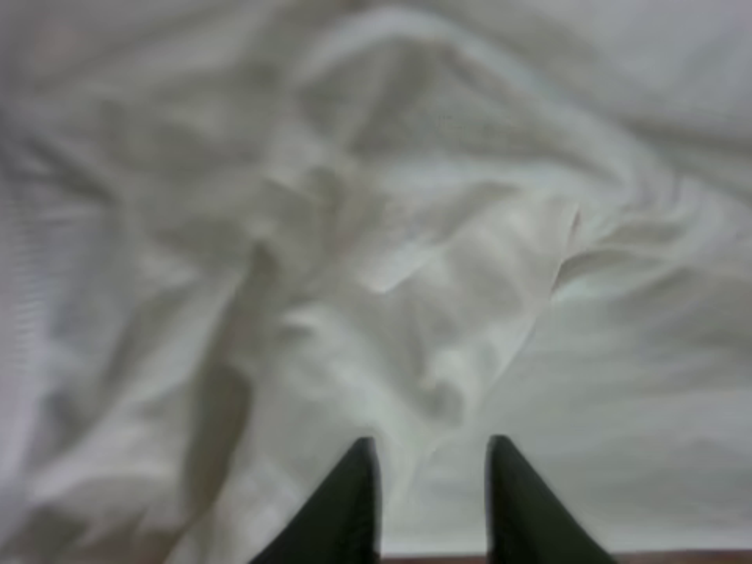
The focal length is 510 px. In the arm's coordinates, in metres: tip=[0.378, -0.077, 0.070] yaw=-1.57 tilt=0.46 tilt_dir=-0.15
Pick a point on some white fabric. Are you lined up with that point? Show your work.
White fabric: pixel (433, 224)
Going straight down, the gripper lands at: (417, 381)
Gap right in the picture ≈ 0.005 m
Gap up in the picture ≈ 0.053 m
Picture right, in the arm's axes = (cos(yaw), sin(yaw)) = (cos(-1.57), sin(-1.57)) = (0.001, -1.000)
Picture up, in the arm's axes = (-sin(yaw), cos(yaw)) = (1.000, 0.001)
Move = gap right × picture right + gap up × picture up = 0.005 × (0.001, -1.000) + 0.053 × (1.000, 0.001) = (0.053, -0.005) m
Goal = tip + move = (0.378, -0.077) + (0.053, -0.005) = (0.431, -0.082) m
Length of the move = √(0.053² + (-0.005)²) = 0.053 m
Lined up (within 0.02 m)? 0.053 ≥ 0.02, so no
